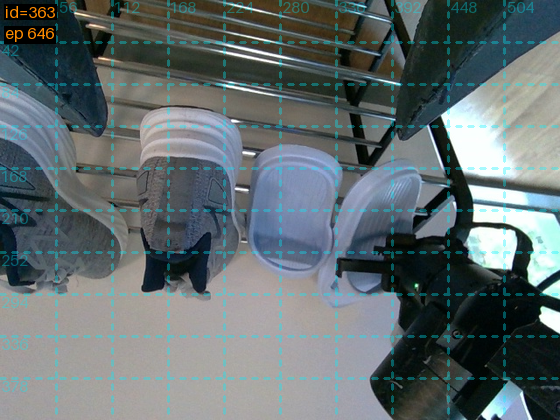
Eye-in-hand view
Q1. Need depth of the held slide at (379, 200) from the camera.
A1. 32.8 centimeters

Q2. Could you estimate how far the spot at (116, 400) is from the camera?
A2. 37.4 centimeters

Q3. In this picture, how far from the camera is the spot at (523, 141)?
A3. 121.2 centimeters

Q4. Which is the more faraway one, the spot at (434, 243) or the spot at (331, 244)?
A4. The spot at (331, 244)

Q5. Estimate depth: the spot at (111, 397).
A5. 37.4 centimeters

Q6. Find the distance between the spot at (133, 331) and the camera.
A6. 41.1 centimeters

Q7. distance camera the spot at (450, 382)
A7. 20.9 centimeters

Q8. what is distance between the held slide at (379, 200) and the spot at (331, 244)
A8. 7.4 centimeters

